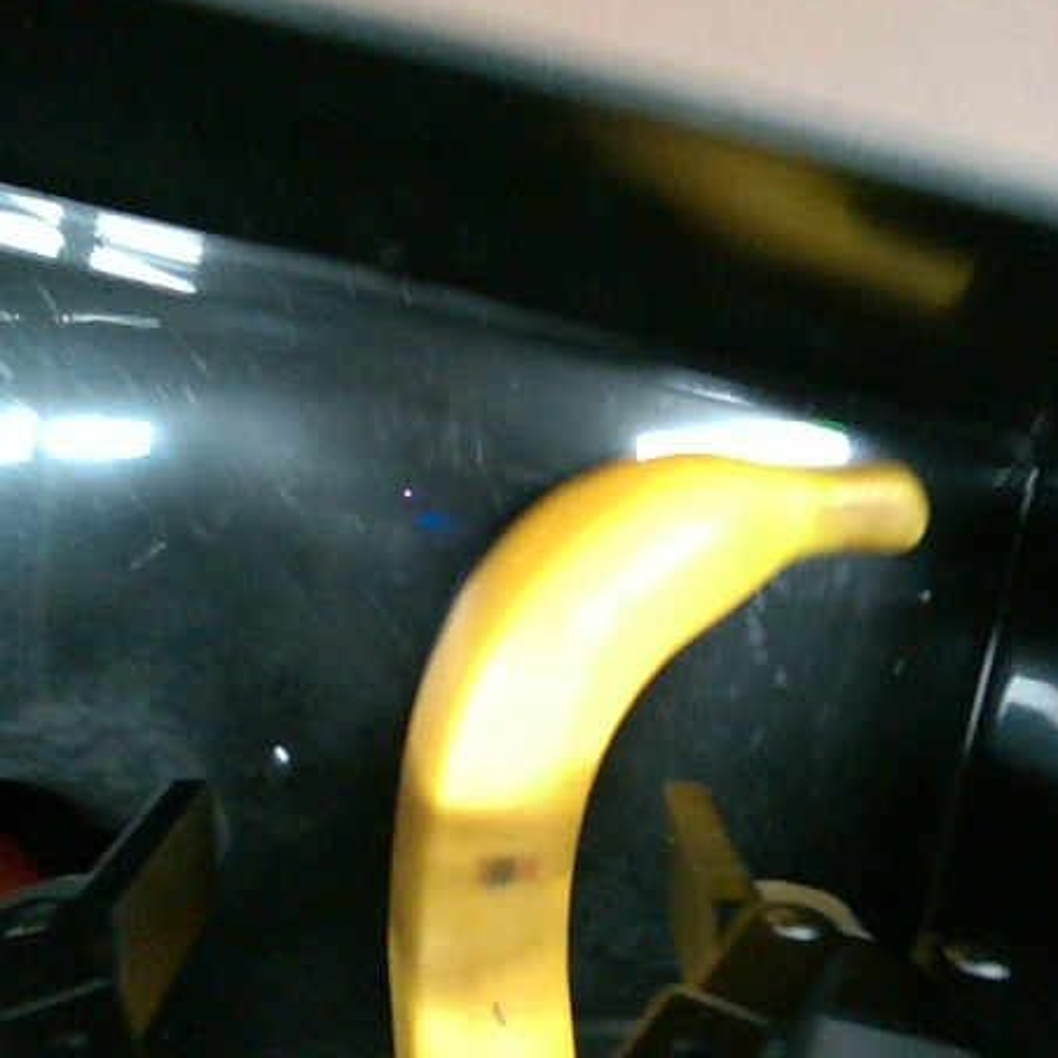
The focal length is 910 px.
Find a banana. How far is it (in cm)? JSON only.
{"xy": [640, 553], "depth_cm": 16.4}
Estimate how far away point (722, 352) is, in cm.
19.6
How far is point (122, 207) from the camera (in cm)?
19.3
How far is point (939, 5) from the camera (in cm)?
20.3
